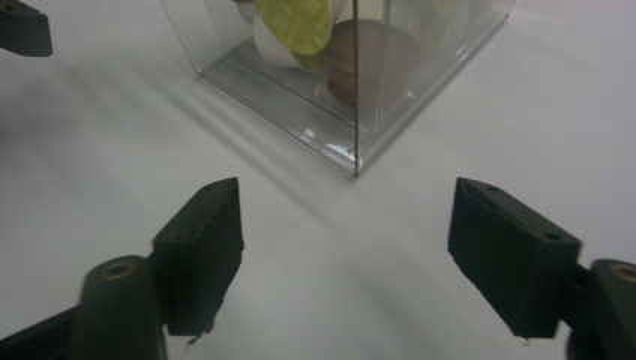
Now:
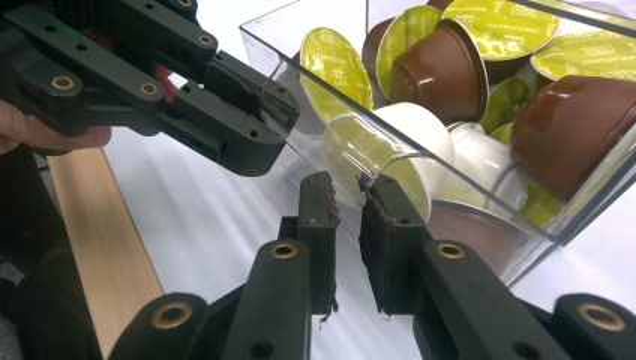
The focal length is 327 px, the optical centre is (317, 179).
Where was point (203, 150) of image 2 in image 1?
moved
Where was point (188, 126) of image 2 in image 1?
moved
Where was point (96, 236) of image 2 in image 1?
out of view
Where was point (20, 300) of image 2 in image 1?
out of view
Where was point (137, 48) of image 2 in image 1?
out of view
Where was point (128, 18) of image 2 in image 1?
out of view
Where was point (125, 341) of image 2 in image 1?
on the gripper
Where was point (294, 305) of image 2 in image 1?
on the gripper
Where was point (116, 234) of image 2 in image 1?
out of view
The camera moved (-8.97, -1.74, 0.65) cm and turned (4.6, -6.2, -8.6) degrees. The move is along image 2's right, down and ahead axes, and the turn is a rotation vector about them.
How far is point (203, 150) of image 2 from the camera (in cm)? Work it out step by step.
In image 1: it moved, so can't triangulate
Estimated depth: about 11.2 cm
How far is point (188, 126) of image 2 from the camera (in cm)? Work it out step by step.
In image 1: it moved, so can't triangulate
Estimated depth: about 10.8 cm
